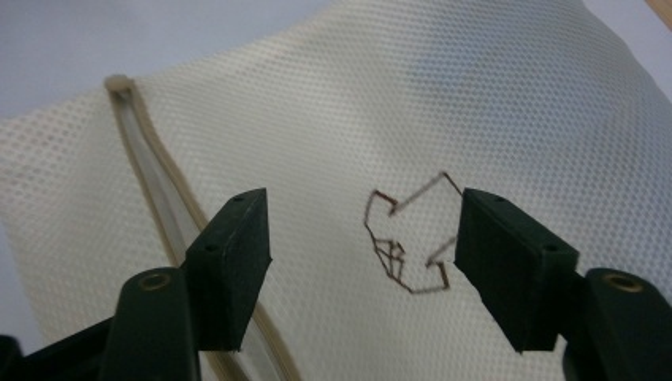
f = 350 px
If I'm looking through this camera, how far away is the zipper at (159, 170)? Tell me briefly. Somewhere near 166 millimeters.
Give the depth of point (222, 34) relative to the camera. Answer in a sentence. It's roughly 201 millimeters from the lens.
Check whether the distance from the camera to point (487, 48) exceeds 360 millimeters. Nope.
